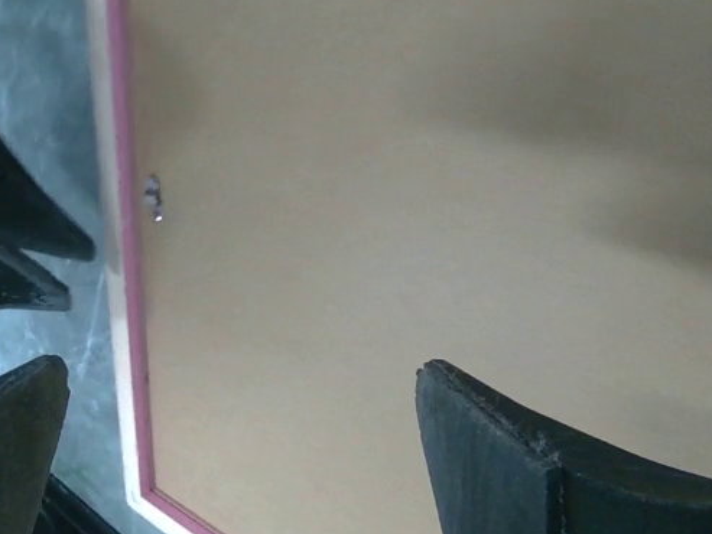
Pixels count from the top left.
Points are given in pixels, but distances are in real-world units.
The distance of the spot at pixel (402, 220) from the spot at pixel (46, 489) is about 400 millimetres.
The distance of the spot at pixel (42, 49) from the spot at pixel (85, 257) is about 117 millimetres.
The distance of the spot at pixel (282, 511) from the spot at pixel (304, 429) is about 57 millimetres.
